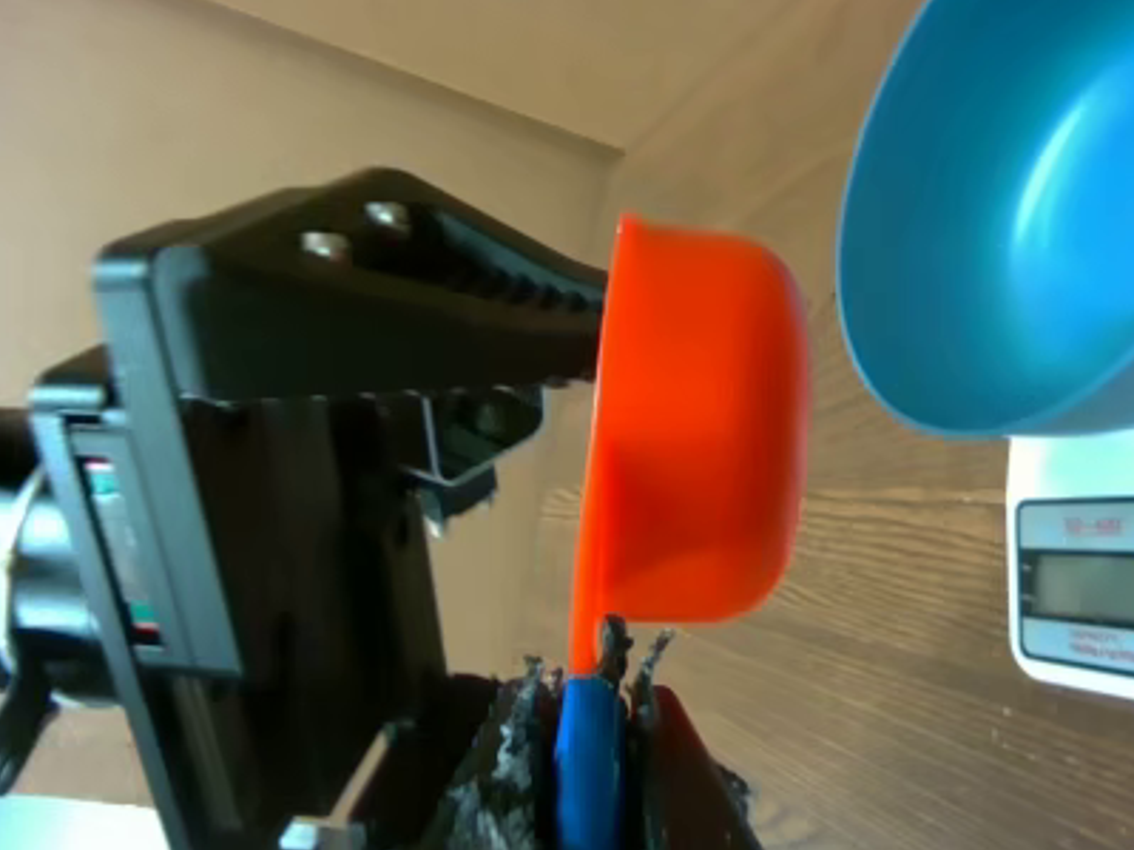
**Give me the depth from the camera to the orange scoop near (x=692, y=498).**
11.6 centimetres

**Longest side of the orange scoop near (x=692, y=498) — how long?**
5.3 centimetres

